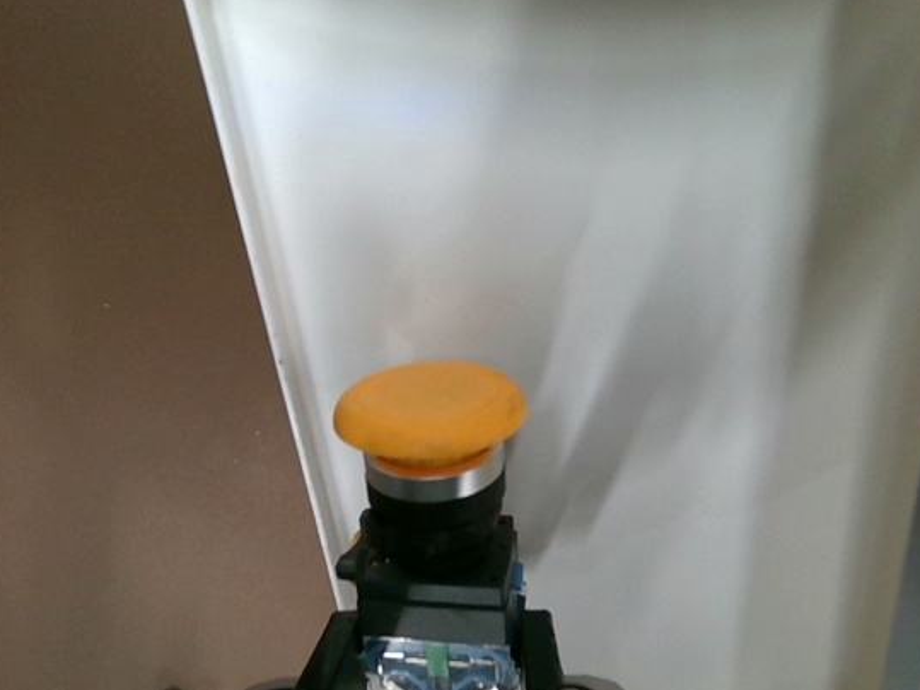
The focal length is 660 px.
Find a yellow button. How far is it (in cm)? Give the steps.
Position in the image: (424, 414)
Edge pixels: (334, 421), (525, 409)
Size in pixels = √((525 − 334)² + (421 − 409)²) = 191 px
Physical size ≈ 3.9 cm
Depth = focal length × physical size / size in pixels = 660 × 3.9 / 191 = 13.5 cm
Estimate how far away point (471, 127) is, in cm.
14.2
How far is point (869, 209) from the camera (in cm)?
14.5
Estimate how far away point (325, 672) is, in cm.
13.0
